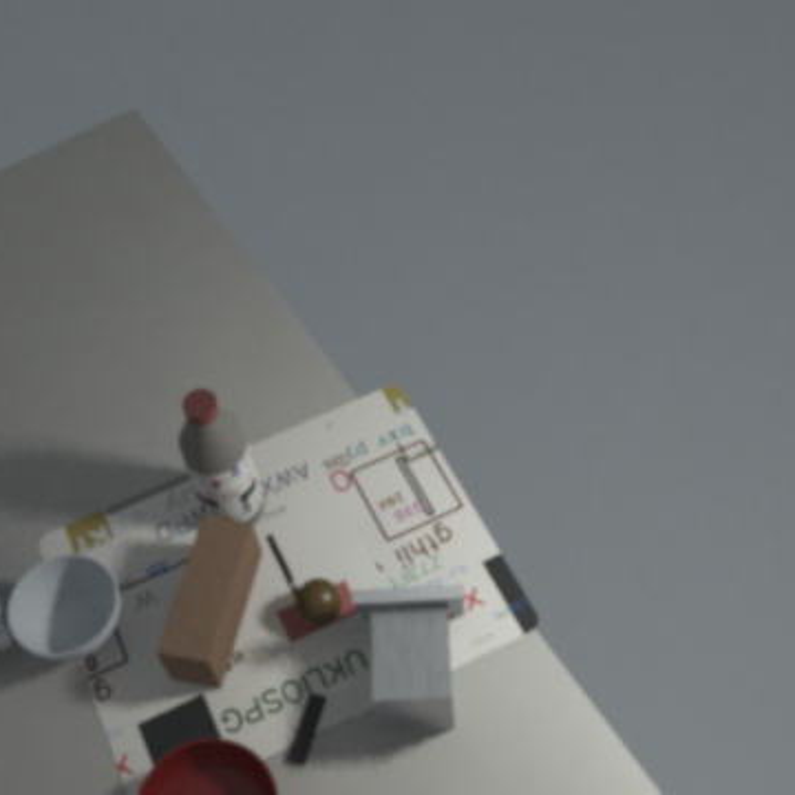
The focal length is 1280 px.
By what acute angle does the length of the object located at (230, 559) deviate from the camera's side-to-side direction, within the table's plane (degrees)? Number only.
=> 78
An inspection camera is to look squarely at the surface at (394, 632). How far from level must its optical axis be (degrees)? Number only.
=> 90
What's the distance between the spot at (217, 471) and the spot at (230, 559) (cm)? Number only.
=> 8.0
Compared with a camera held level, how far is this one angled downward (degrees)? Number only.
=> 55
